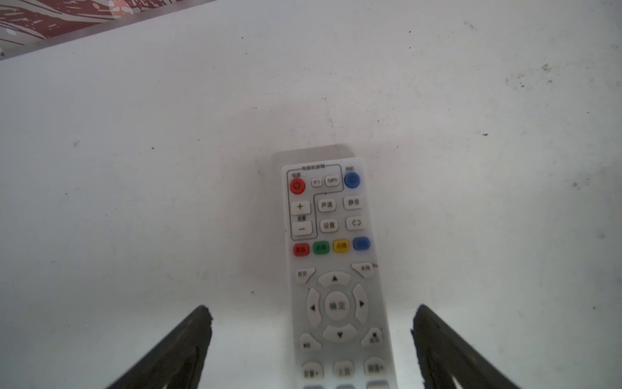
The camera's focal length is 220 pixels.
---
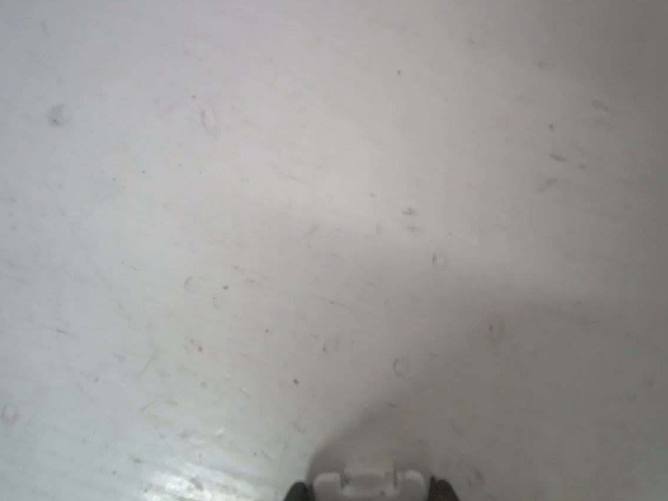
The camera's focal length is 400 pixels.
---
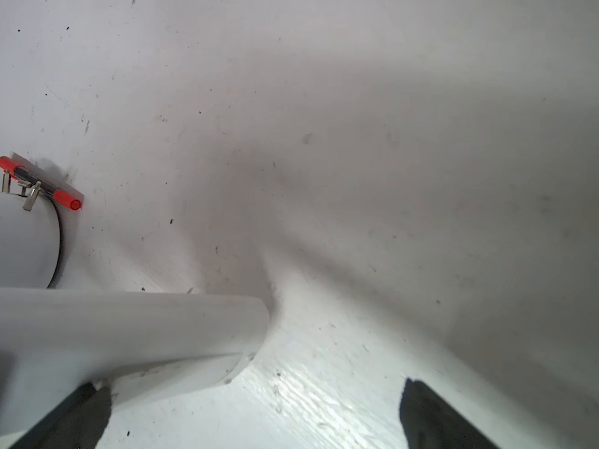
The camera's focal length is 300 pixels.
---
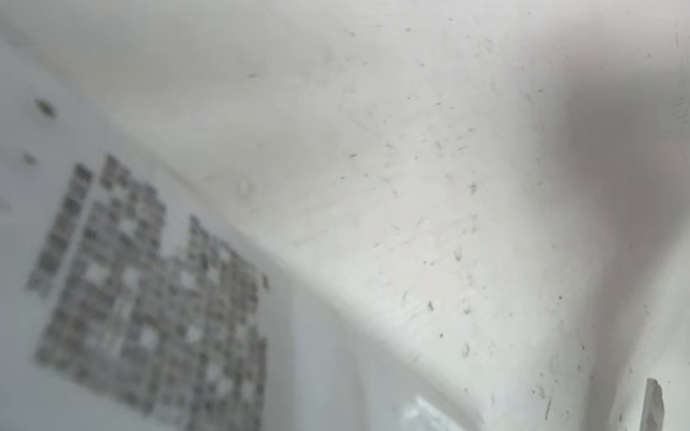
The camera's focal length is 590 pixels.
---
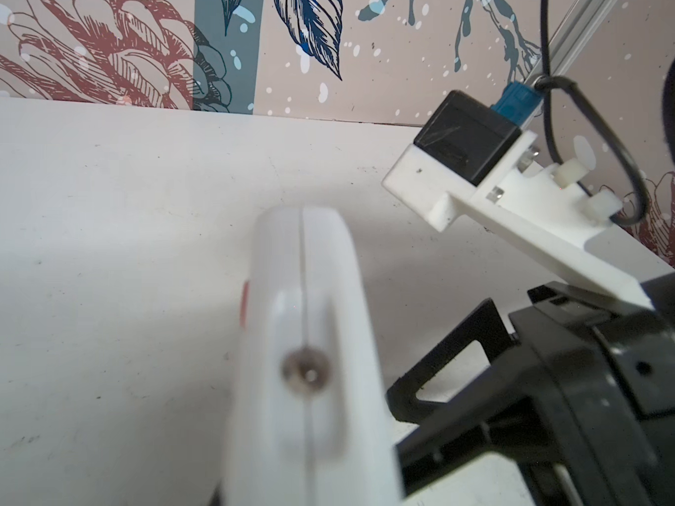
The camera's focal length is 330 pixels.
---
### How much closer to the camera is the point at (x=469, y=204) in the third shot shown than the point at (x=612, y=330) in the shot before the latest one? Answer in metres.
0.164 m

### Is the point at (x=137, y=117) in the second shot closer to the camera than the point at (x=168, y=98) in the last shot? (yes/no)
Yes

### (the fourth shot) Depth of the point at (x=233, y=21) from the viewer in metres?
0.124 m

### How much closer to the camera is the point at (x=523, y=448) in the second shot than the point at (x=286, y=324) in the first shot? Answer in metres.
0.041 m

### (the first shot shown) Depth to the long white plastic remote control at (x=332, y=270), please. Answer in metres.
0.117 m

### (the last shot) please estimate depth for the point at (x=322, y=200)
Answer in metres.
0.366 m

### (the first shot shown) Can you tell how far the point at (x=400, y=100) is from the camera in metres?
0.145 m

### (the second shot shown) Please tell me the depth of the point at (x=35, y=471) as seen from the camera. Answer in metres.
0.098 m

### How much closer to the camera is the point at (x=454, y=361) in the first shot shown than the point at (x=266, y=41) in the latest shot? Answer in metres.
0.358 m

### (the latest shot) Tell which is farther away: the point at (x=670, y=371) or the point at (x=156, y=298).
The point at (x=156, y=298)

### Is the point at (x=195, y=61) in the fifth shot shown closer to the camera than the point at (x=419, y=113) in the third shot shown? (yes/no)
No

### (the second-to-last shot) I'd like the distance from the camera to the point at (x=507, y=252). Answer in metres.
0.209 m

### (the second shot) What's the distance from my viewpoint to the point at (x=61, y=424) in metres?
0.098 m

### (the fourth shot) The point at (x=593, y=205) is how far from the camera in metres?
0.273 m

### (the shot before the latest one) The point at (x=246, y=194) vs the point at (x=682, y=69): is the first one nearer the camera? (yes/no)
Yes

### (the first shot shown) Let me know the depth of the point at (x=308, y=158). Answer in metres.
0.143 m

